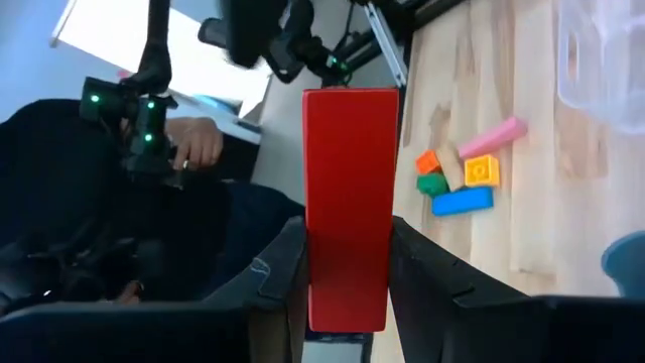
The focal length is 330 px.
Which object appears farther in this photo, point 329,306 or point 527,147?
point 527,147

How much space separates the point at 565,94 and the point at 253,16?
0.936ft

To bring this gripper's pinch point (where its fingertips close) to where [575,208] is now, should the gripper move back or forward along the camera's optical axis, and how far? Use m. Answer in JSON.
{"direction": "forward", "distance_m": 0.202}

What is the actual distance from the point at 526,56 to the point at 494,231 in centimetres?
22.4

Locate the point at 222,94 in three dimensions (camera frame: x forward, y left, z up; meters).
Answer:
(3.404, 1.022, 0.887)

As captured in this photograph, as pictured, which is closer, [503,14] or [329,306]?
[329,306]

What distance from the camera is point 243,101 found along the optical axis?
350.5 cm

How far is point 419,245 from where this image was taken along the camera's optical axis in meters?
0.083

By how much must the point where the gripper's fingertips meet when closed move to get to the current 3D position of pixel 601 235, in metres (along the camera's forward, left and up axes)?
(0.180, -0.240, -0.031)

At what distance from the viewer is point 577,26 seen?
36.5cm

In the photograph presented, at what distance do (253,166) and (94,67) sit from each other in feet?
5.173

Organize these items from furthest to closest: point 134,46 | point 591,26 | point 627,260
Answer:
point 134,46
point 591,26
point 627,260

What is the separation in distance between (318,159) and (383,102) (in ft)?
0.073

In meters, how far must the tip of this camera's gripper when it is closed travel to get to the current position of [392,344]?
0.393

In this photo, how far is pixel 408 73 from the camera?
597mm

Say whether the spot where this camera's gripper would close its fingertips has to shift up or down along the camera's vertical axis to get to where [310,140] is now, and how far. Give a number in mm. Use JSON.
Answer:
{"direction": "up", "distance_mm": 29}

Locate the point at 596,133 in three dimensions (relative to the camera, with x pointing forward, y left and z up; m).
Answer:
(0.317, -0.270, 0.045)

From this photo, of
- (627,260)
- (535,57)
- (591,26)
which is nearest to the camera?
(627,260)

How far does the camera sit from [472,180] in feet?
1.289

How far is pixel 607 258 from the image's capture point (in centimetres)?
21.9

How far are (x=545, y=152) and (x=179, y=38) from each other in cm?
359.7

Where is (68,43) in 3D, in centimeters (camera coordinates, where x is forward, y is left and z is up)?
(229.9, 179.1, 96.2)

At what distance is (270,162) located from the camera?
3179mm

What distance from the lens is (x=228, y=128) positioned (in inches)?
131.06

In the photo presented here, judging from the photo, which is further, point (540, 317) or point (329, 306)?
point (329, 306)

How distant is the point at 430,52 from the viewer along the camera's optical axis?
56.2 cm

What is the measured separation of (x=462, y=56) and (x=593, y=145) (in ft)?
0.798
